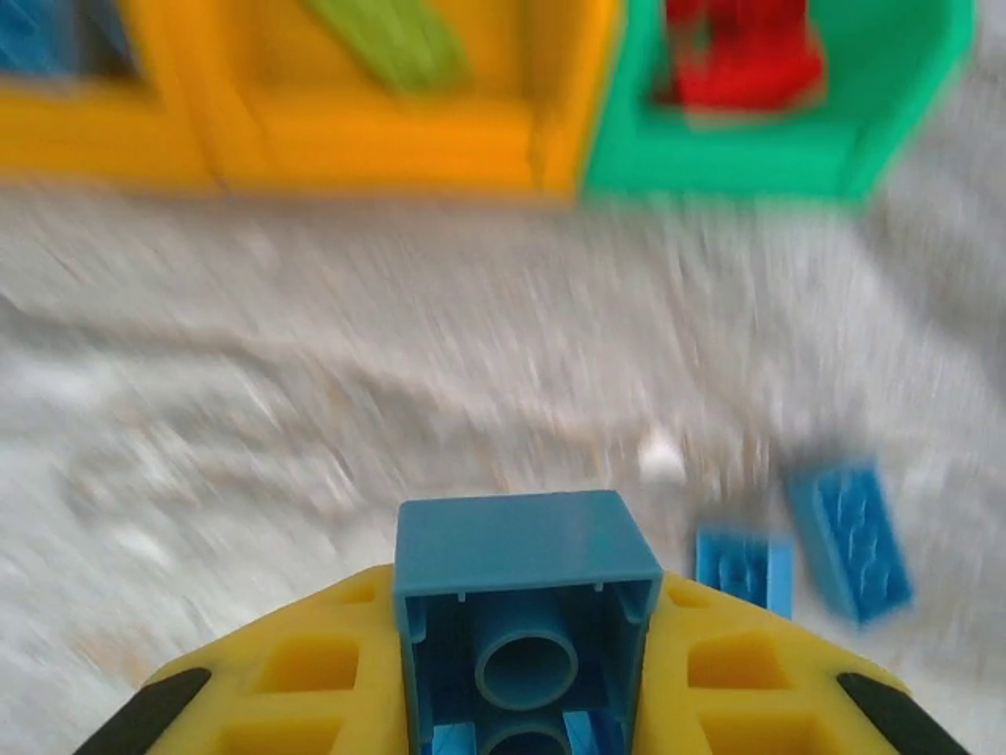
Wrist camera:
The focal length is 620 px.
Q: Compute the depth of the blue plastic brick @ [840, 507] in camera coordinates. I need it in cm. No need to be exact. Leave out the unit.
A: 25
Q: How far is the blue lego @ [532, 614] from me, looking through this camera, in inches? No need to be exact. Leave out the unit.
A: 3
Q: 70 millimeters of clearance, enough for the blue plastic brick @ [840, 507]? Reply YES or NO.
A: YES
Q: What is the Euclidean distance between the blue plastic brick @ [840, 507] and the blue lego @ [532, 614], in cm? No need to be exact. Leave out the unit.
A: 22
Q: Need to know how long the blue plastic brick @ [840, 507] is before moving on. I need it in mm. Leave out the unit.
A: 67
